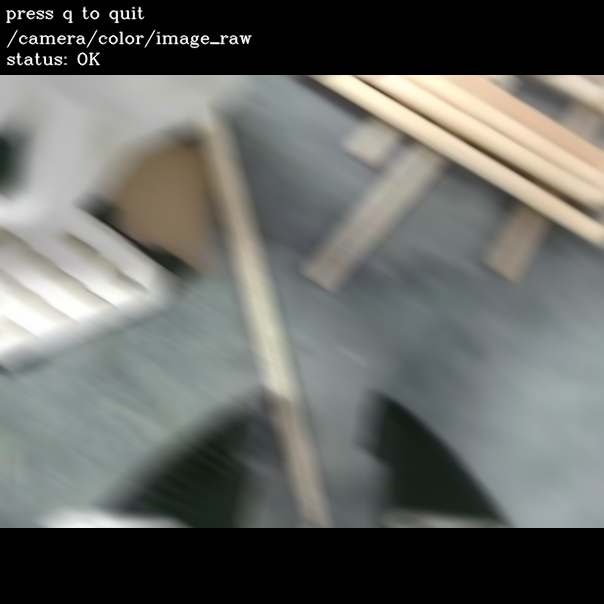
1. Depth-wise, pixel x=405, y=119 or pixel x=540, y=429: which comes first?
pixel x=405, y=119
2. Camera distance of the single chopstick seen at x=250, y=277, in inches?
about 5.1 inches
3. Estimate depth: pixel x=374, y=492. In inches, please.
about 6.1 inches
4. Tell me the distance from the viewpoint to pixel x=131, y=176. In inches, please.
about 4.7 inches
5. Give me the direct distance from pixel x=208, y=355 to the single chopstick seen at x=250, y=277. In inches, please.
about 1.2 inches
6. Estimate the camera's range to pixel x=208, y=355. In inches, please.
about 5.4 inches
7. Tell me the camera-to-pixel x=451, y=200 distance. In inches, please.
about 5.2 inches
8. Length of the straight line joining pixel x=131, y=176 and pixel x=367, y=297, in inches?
about 3.1 inches
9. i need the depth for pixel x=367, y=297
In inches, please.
about 5.4 inches
